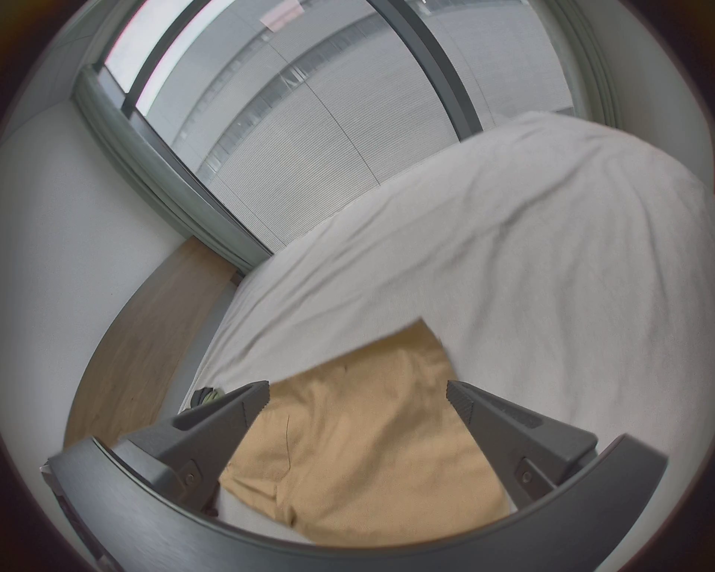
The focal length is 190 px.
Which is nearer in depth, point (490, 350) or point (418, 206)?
Point (490, 350)
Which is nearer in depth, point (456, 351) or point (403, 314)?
Point (456, 351)
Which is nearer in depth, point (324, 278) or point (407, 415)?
Point (407, 415)
